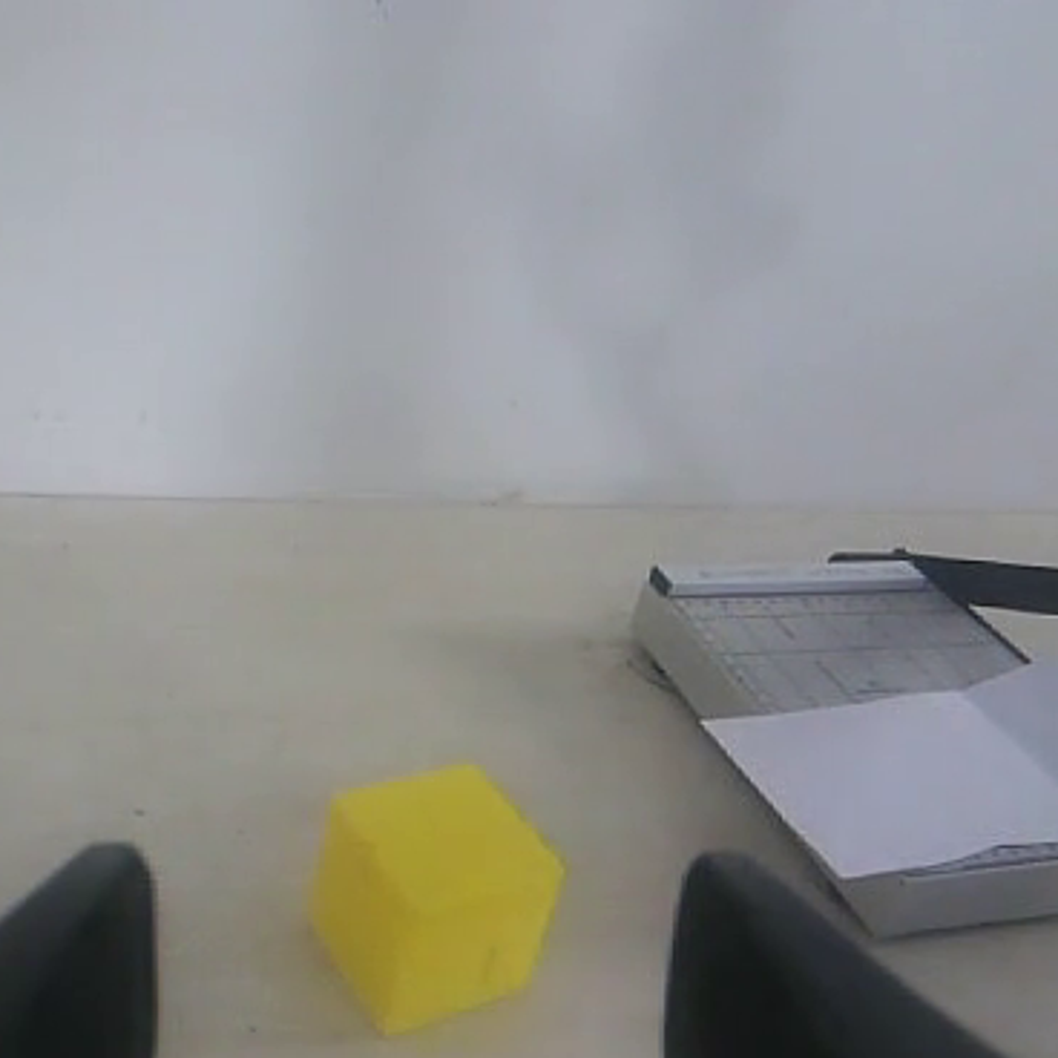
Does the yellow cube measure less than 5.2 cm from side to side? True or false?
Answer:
false
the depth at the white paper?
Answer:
60 cm
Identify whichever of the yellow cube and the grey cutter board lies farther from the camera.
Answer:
the grey cutter board
